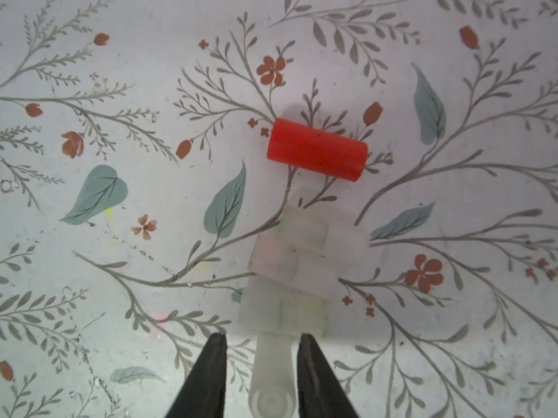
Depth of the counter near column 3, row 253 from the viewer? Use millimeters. 121 millimeters.
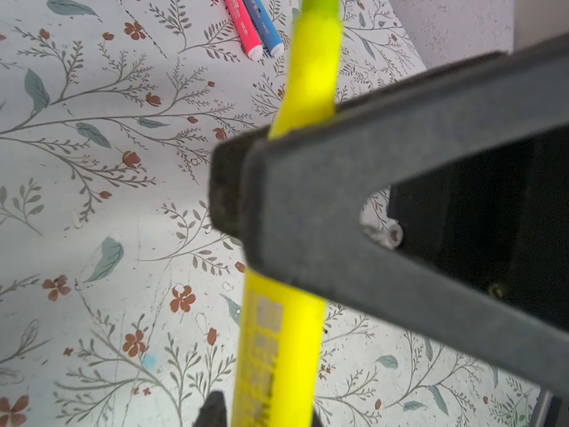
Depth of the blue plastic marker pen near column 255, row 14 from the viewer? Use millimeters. 333 millimeters.
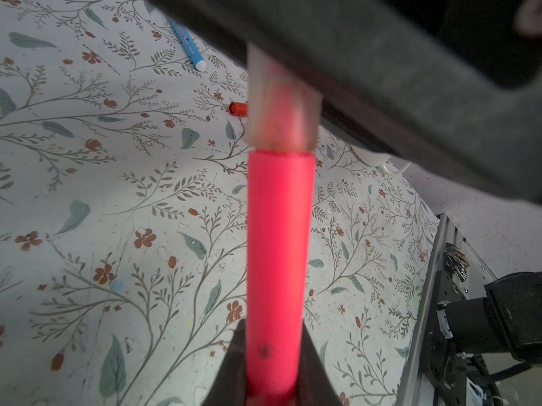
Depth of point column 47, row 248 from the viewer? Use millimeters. 158 millimeters.
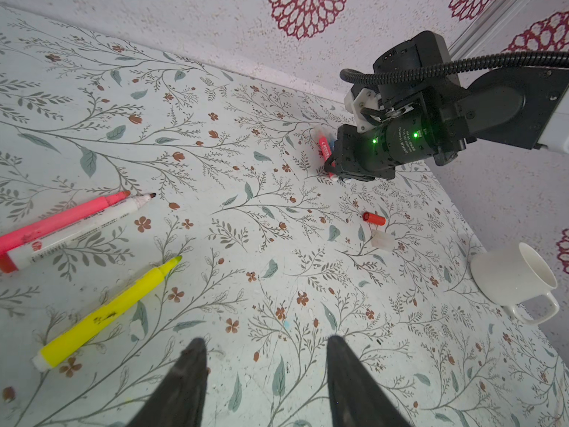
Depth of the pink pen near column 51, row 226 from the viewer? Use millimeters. 205 millimeters.
